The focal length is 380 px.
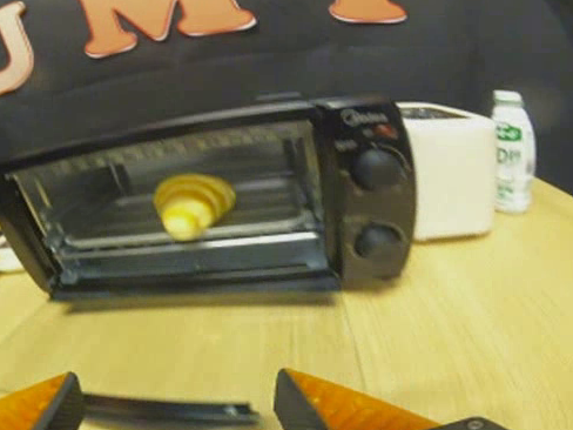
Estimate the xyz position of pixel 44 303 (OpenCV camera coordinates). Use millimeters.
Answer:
(-259, 110, 345)

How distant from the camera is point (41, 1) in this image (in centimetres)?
61.5

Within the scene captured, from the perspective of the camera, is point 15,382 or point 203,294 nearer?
point 15,382

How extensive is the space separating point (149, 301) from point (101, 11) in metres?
0.727

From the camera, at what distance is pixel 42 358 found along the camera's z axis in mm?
252

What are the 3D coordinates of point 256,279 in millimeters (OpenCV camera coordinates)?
(-23, 59, 308)

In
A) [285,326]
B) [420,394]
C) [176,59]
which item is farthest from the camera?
[176,59]

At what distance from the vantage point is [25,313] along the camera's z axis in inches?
12.92

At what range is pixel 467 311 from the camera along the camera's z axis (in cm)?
27.5

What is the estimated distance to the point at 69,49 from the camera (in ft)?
2.246

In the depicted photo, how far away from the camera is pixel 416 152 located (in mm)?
351

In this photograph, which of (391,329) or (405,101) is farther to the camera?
(405,101)

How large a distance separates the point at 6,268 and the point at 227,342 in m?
0.364

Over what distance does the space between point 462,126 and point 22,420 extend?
1.323 feet

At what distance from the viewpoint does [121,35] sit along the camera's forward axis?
26.95 inches

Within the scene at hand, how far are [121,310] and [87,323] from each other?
1.41 inches

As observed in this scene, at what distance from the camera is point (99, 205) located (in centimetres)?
40.9
